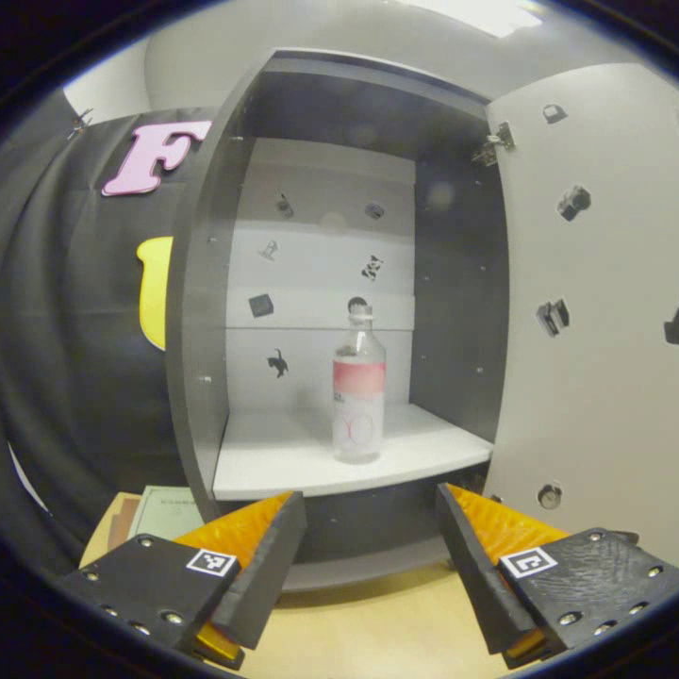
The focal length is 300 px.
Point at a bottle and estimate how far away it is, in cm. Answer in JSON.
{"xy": [357, 425], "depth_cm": 32.3}
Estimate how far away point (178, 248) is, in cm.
17.8
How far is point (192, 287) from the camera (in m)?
0.21
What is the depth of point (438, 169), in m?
0.47
